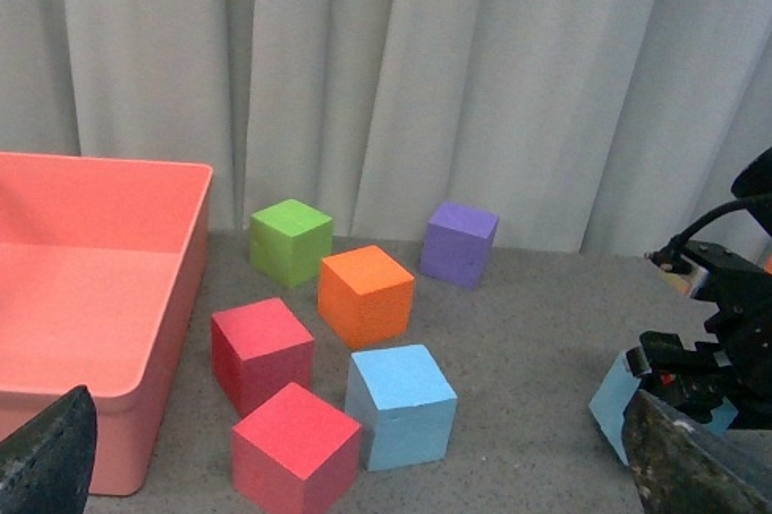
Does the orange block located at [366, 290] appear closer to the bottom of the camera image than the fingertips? no
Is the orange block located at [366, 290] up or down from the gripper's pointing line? down
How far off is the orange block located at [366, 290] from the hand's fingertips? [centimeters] 43.2 cm
